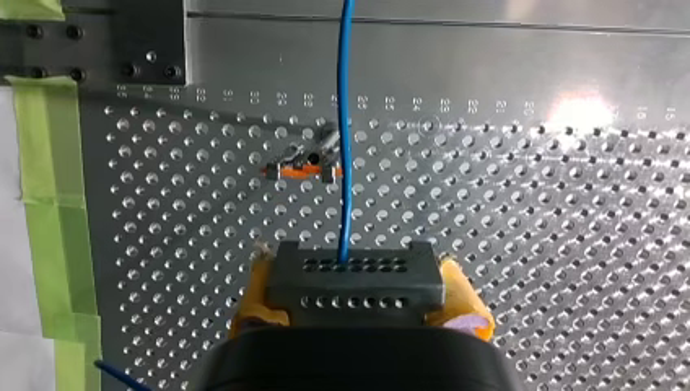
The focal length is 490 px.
- So how far is the spot at pixel column 472, row 21 from the perforated table at pixel column 552, row 245? (Unit: centimeters)
- 17.7 cm
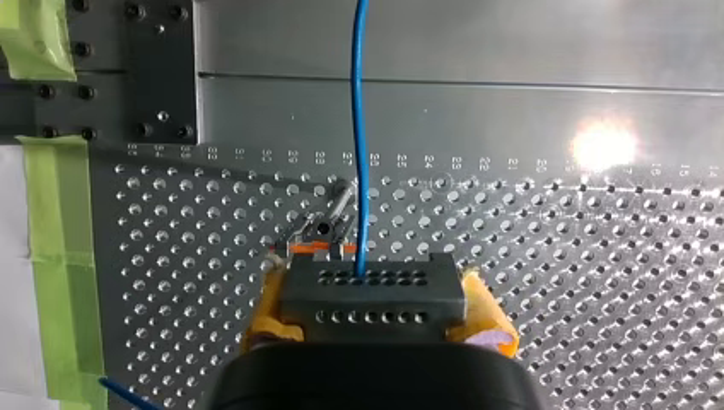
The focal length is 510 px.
- So how far is the thin upright post at pixel column 330, row 219 from the spot at pixel column 168, row 354? (Unit: centimeters)
- 23.2 cm
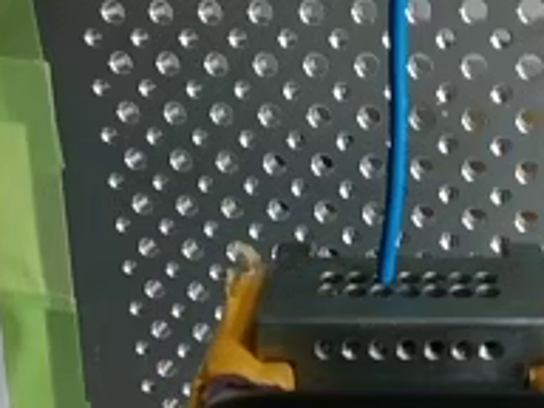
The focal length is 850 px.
- So how far is the spot at pixel column 38, row 35 from the dark grey connector at pixel column 406, row 324? (Unit: centimeters)
- 27.9 cm
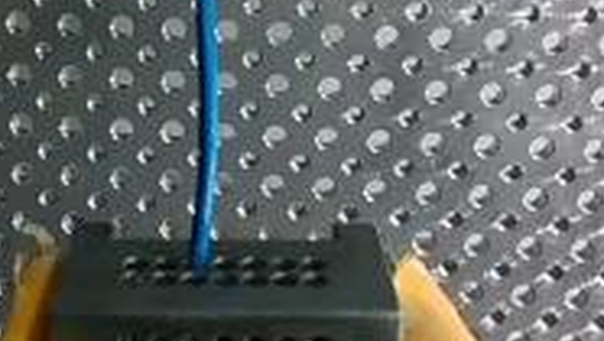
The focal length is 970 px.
- So how far is the spot at pixel column 550, row 287 from the spot at pixel column 391, row 251? (Unit: centimeters)
- 6.3 cm
